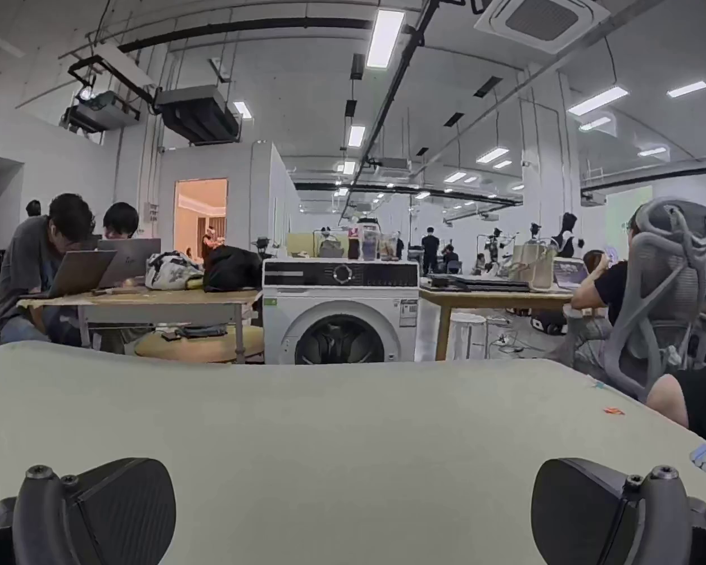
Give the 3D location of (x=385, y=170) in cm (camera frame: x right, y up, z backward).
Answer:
(85.0, 296.9, -814.4)

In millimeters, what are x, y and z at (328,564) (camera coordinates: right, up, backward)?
(-24, -270, -226)

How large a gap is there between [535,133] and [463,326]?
550.4cm

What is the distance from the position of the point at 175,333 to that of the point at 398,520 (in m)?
1.705

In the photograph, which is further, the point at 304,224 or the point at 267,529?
the point at 304,224

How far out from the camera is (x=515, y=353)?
270.2 centimetres

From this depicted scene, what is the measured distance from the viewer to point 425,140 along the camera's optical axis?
818.9cm

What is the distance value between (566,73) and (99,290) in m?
7.986

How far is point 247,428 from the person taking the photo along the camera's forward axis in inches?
19.42

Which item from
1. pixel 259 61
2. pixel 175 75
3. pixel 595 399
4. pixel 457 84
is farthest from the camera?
pixel 457 84

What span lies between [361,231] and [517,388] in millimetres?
877

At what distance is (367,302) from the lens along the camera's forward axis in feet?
3.816

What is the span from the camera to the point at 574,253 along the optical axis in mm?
3291

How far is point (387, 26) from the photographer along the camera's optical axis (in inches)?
107.81

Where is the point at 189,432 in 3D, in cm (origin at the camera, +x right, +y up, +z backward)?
(-28.0, -25.0, -45.6)

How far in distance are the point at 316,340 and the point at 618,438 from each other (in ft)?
3.324

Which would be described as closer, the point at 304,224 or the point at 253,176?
the point at 253,176

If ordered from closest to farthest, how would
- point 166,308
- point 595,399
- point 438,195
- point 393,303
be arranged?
point 595,399, point 166,308, point 393,303, point 438,195

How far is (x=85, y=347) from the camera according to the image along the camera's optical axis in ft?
3.583

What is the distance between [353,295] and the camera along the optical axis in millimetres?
1154

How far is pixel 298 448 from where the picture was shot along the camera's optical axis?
443mm

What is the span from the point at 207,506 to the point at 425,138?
30.204 ft

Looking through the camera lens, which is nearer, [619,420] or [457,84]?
[619,420]
